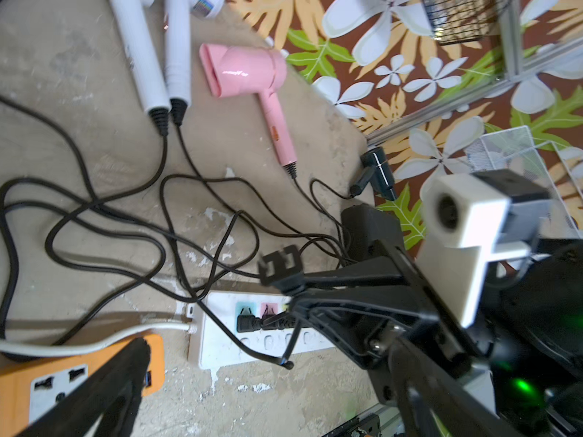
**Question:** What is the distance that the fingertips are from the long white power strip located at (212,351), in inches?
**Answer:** 8.5

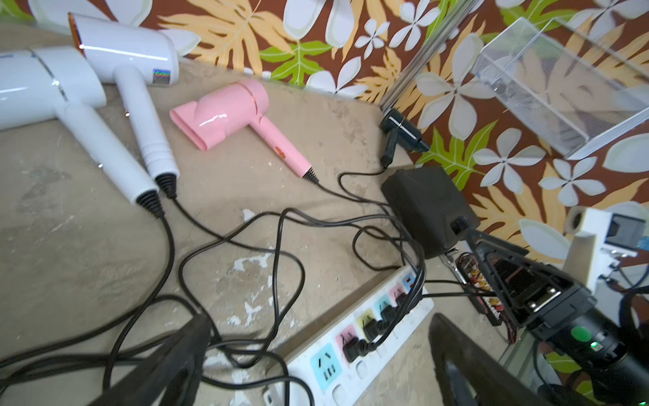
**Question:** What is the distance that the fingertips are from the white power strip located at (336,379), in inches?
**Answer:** 9.0

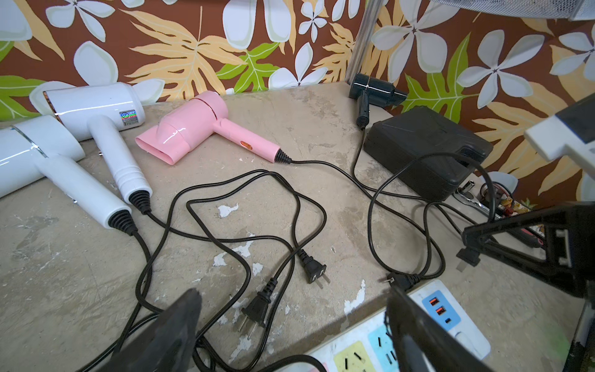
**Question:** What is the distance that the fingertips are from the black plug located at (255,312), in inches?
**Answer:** 6.1

